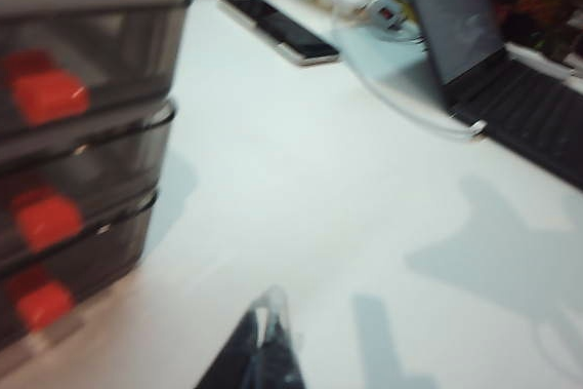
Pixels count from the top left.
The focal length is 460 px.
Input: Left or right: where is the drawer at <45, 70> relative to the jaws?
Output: Left.
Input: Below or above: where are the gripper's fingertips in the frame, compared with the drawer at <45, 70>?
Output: Below.
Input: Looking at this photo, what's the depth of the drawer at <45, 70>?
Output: 15.3 centimetres.
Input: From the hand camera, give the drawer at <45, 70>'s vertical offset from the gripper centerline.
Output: Up by 2.6 centimetres.
